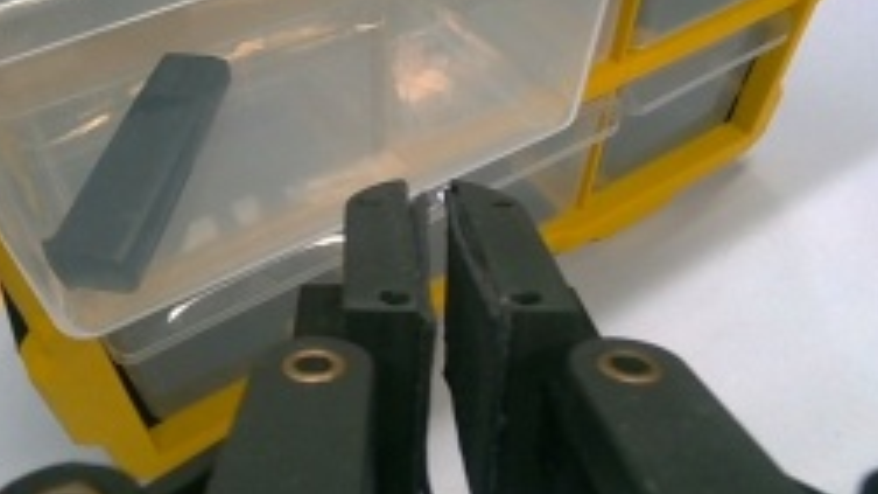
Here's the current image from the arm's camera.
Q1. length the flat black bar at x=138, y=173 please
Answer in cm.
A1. 4.5 cm

